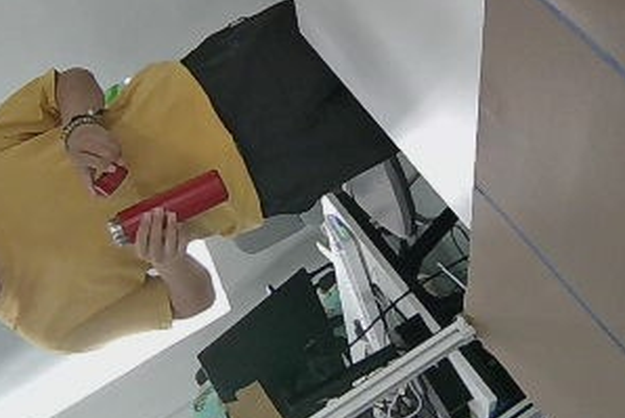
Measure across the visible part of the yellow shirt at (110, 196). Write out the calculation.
Real size: about 49.0 cm
Endpoints: (1, 258), (228, 131)
Size in pixels = sqrt((228 - 1)^2 + (258 - 131)^2) = 260 px
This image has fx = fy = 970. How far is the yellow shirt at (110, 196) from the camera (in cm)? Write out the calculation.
Distance = focal length * real size / size in pixels = 970 * 49.0 / 260 = 182.8 cm
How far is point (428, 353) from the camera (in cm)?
152.6
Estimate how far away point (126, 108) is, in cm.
195.8
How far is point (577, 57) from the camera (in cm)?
88.7
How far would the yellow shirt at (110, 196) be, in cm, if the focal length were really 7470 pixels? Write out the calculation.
Distance = focal length * real size / size in pixels = 7470 * 49.0 / 260 = 1407.8 cm
